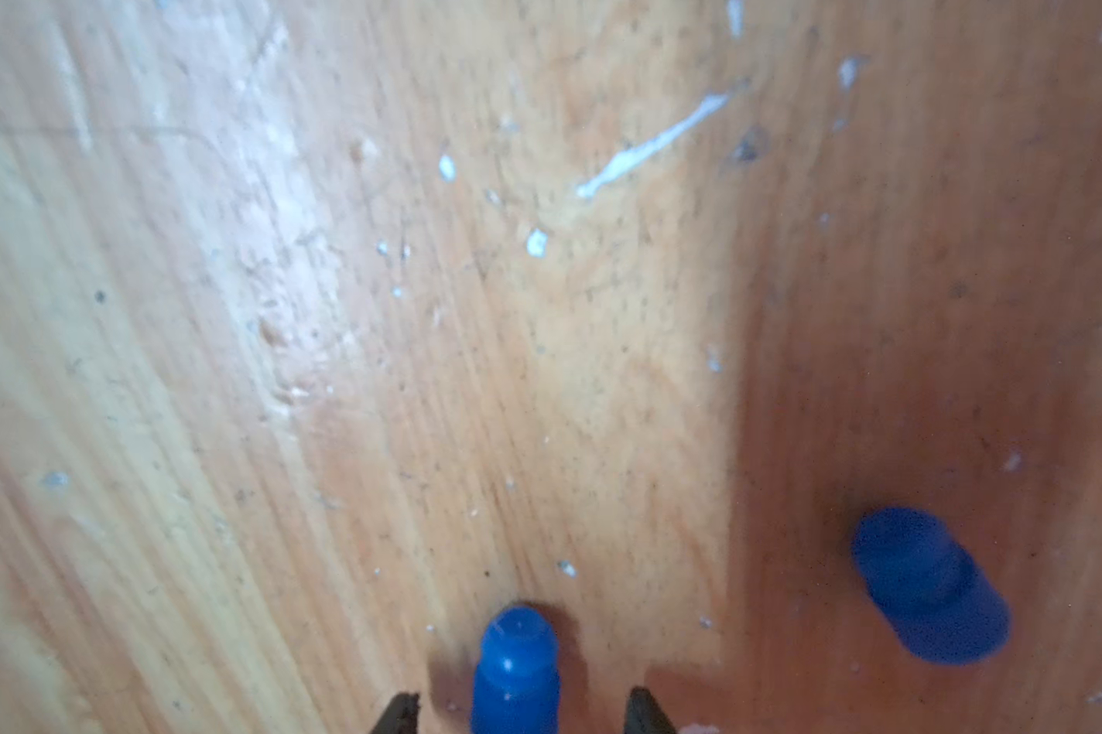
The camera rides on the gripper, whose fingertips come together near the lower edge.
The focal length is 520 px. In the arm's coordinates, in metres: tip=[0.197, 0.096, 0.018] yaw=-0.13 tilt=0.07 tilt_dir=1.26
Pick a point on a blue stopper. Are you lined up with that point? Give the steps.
Blue stopper: at (514, 687)
Going straight down, the gripper lands at: (526, 719)
Gap right in the picture ≈ -0.003 m
Gap up in the picture ≈ 0.012 m
Picture right, in the arm's axes = (cos(yaw), sin(yaw)) = (cos(-0.13), sin(-0.13)) = (0.992, -0.130)
Picture up, in the arm's axes = (-sin(yaw), cos(yaw)) = (0.130, 0.992)
Move = gap right × picture right + gap up × picture up = -0.003 × (0.992, -0.130) + 0.012 × (0.130, 0.992) = (-0.001, 0.012) m
Goal = tip + move = (0.197, 0.096) + (-0.001, 0.012) = (0.196, 0.108) m
Length of the move = √((-0.001)² + 0.012²) = 0.012 m
Lined up (within 0.02 m)? 0.012 < 0.02, so yes
